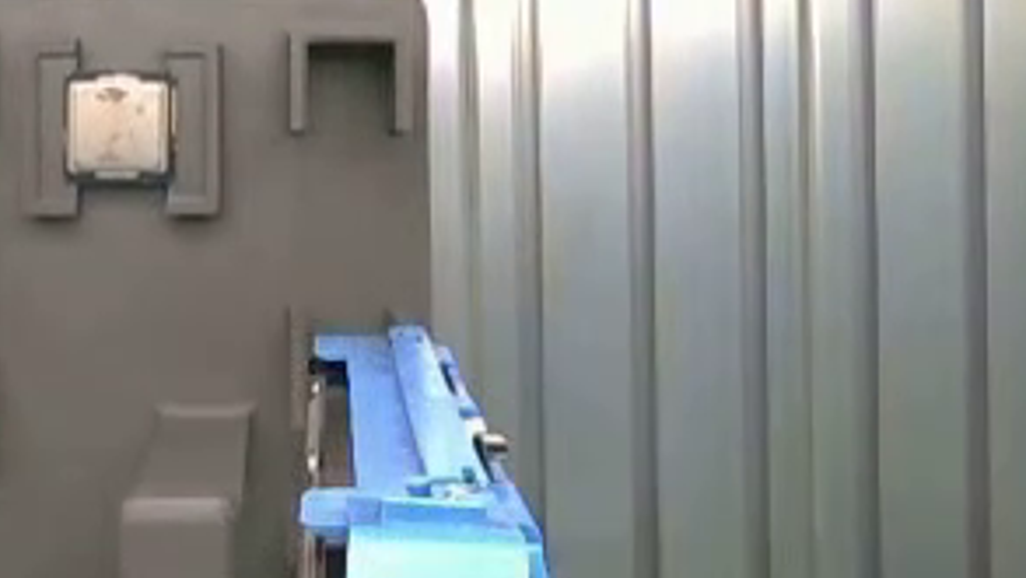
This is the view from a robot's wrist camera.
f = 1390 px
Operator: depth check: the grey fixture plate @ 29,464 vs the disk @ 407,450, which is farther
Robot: the grey fixture plate
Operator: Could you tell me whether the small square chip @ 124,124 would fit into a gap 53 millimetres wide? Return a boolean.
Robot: true
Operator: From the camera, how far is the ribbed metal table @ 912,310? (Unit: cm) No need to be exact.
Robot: 48 centimetres
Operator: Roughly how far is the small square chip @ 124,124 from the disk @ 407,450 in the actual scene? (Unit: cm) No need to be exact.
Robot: 30 centimetres
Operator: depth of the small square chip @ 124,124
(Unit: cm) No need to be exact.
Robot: 46 centimetres
